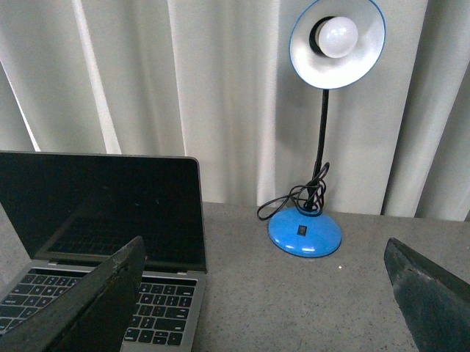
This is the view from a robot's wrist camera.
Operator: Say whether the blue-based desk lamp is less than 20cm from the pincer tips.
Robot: no
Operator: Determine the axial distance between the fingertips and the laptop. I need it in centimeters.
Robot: 27.2cm
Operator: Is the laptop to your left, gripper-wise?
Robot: yes
